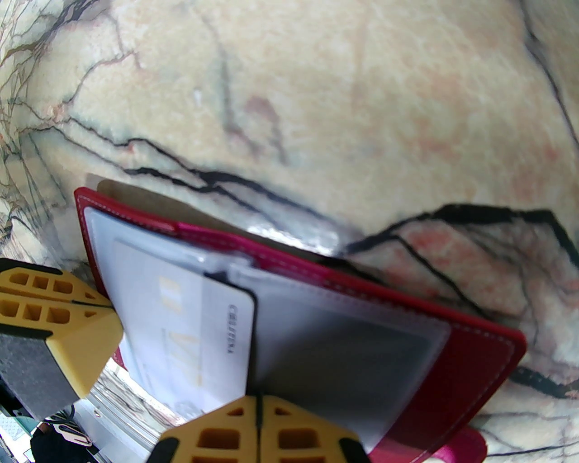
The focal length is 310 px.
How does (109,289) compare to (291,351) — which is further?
(109,289)

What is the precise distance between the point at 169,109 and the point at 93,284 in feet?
0.33

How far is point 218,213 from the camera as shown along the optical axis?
8.1cm

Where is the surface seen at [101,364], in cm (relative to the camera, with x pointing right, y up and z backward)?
(-6.8, -5.5, -10.6)

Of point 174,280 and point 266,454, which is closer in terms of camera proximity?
point 266,454

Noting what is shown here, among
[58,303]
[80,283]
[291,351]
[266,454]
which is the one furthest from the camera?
[80,283]

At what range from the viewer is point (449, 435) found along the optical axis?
0.210 ft

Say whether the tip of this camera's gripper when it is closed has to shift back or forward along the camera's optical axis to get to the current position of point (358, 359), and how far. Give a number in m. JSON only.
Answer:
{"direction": "back", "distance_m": 0.021}

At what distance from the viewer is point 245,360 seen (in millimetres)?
84

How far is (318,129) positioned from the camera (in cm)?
6.2

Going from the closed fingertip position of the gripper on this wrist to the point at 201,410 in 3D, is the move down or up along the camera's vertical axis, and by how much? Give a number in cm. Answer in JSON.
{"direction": "down", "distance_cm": 2.5}

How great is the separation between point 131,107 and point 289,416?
10.3 cm

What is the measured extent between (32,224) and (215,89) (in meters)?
0.17

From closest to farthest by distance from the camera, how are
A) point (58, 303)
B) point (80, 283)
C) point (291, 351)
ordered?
point (291, 351) < point (58, 303) < point (80, 283)

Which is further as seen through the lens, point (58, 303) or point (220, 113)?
point (58, 303)

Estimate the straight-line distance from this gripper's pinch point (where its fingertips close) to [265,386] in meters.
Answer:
0.004

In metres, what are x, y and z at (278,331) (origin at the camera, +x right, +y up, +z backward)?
(0.004, -0.025, -0.076)

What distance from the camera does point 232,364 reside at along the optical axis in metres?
0.09

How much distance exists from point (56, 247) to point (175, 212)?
112 mm

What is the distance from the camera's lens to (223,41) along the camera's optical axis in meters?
0.06

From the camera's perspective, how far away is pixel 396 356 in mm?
64

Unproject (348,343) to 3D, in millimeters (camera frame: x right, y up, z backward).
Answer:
(21, -27, -69)

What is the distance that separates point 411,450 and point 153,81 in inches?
5.73

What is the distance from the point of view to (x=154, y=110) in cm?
8.1

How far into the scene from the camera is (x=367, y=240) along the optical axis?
65 mm

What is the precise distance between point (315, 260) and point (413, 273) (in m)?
0.02

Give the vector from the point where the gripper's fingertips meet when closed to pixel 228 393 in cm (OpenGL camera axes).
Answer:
(-1.4, -0.6, -0.4)
